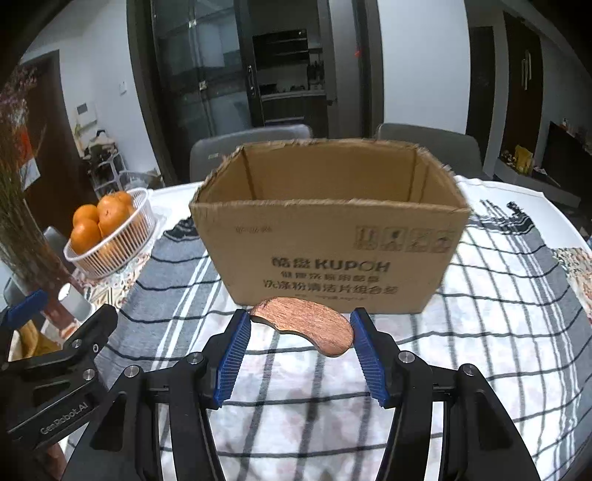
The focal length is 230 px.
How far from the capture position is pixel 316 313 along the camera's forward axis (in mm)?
108

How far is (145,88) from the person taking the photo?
955 mm

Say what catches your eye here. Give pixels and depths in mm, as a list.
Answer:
- open cardboard box (329, 236): 172 mm

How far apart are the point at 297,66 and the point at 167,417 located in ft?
12.240

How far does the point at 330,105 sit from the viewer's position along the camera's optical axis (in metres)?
1.268

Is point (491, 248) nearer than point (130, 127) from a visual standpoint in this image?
Yes

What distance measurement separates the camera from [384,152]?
246 mm

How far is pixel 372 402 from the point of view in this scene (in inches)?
6.89

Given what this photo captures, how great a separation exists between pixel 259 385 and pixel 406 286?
0.175 m

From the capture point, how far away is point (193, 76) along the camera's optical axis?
101.6cm

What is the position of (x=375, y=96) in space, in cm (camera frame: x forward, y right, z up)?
(99.8, 42.7, 88.6)

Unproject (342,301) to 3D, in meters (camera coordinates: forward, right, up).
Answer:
(0.234, 0.046, -0.049)

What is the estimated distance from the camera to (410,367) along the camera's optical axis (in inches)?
2.54

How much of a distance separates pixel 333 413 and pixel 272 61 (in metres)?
3.740

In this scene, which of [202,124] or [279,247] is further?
[202,124]

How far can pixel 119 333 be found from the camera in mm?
239

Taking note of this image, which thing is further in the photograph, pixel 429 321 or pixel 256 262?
pixel 429 321

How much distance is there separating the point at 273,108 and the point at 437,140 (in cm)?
286.1
